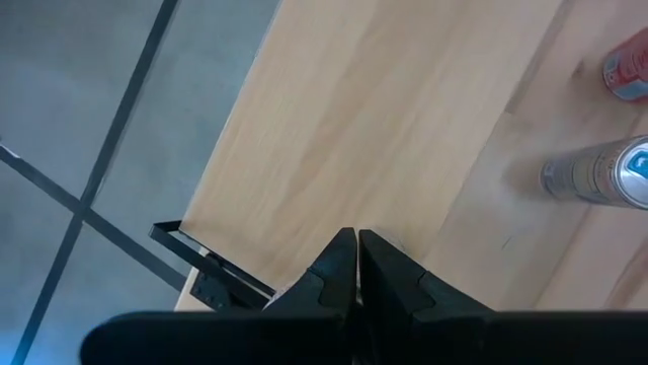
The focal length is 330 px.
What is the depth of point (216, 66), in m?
1.363
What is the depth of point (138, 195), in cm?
146.0
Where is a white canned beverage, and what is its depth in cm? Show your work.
Location: (597, 175)
Opposite edges: (594, 146), (594, 203)
Apparent size = 203 − 146 = 57 px
Actual size ≈ 4.6 cm
Distance from the camera = focal length × actual size / apparent size = 330 × 4.6 / 57 = 26.6 cm
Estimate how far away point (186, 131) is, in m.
1.396
